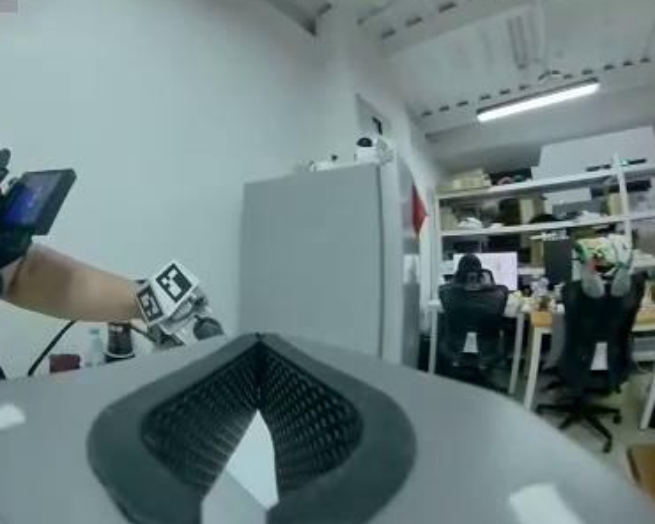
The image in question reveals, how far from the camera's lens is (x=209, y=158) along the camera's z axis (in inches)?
36.38

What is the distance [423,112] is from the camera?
2981 mm

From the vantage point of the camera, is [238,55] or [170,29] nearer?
[170,29]

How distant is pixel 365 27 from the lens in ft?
5.119

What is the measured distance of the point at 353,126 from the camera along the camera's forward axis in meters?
1.345

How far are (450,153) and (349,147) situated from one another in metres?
2.500

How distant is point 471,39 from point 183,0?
7.254 ft

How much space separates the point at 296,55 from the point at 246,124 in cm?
69.8

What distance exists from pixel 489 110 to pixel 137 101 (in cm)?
276.7

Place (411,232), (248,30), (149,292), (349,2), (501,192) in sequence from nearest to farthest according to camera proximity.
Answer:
(149,292), (411,232), (248,30), (349,2), (501,192)

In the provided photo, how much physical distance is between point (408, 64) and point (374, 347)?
8.123ft

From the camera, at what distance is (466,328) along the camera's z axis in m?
2.018

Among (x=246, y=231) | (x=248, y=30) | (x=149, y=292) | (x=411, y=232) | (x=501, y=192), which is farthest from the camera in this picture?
(x=501, y=192)

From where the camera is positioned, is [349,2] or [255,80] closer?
[255,80]

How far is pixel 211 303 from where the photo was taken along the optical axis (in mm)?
969

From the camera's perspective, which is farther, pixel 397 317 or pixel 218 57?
pixel 218 57

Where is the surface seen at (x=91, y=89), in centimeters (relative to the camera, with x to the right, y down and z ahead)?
(-75.2, -53.9, 53.5)

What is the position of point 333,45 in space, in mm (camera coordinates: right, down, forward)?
(101, -1350, 1374)

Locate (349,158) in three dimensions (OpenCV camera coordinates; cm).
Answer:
(13.0, -54.0, 136.4)

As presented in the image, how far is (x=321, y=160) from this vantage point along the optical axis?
4.707 ft

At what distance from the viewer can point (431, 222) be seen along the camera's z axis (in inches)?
117.05

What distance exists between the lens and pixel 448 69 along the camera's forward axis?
213.7 centimetres

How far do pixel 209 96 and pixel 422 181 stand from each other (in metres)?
2.485
